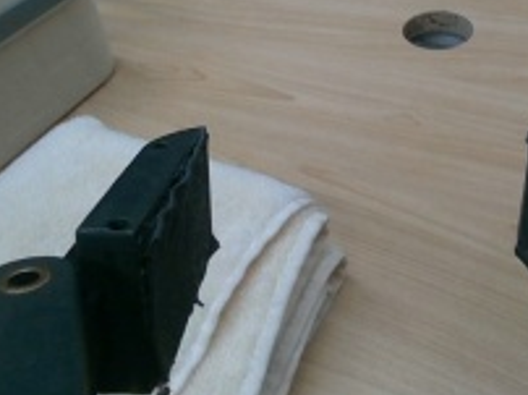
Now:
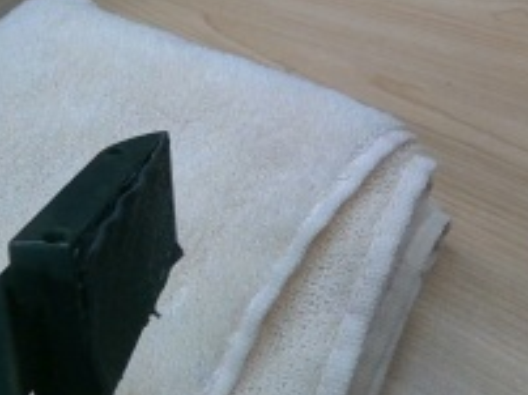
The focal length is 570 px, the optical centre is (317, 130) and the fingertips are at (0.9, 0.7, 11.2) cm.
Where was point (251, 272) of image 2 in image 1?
[213, 285]
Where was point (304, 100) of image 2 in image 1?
[246, 182]
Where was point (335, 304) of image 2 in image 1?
[264, 302]
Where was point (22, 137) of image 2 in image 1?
[64, 214]
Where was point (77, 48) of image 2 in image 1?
[97, 155]
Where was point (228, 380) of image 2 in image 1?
[200, 352]
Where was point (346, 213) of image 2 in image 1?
[270, 248]
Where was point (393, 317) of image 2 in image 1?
[306, 316]
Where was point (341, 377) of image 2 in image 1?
[267, 343]
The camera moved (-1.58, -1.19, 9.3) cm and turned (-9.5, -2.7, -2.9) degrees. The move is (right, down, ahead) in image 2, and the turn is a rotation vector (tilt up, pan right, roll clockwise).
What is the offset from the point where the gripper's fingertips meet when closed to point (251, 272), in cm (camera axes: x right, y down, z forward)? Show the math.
Same point in image 1: (213, 285)
Lens distortion: small
With the camera's turn undone = (213, 285) rotated by (9.5, 2.7, 2.9) degrees = (238, 182)
Disparity in y = 182 - 272 = -90 px
Pixels from centre = 182 - 130 = 52 px
Depth = (focal length · move down - pixels from centre · move ahead) / disparity = (570 · (-1.19) - 52 · 9.3) / (-90) = (-678.3 - 483.6) / (-90) = -1161.9 / (-90) = 12.9 cm
Right of the camera = (x - centre x) · depth / focal length = (251 - 317) · 12.9 / 570 = -1.5 cm
Down from the camera = (y - centre y) · depth / focal length = (272 - 130) · 12.9 / 570 = 3.2 cm
Offset = (right, down, depth) - fingertips = (-1.5, 3.2, 12.9) - (0.9, 0.7, 11.2) = (-2.4, 2.5, 1.7) cm
If I closed now, would that point be between the fingertips? no
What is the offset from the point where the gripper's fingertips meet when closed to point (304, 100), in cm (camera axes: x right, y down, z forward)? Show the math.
Same point in image 1: (246, 182)
Lens distortion: small
With the camera's turn undone = (246, 182) rotated by (9.5, 2.7, 2.9) degrees = (273, 84)
Disparity in x = 273 - 304 = -31 px
Pixels from centre = 273 - 317 = -44 px
Depth = (focal length · move right - pixels from centre · move ahead) / disparity = (570 · (-1.58) - (-44) · 9.3) / (-31) = (-900.6 - (-409.2)) / (-31) = -491.4 / (-31) = 15.9 cm
Right of the camera = (x - centre x) · depth / focal length = (304 - 317) · 15.9 / 570 = -0.4 cm
Down from the camera = (y - centre y) · depth / focal length = (100 - 130) · 15.9 / 570 = -0.8 cm
Offset = (right, down, depth) - fingertips = (-0.4, -0.8, 15.9) - (0.9, 0.7, 11.2) = (-1.3, -1.5, 4.7) cm
If I closed now, would that point be between the fingertips? no
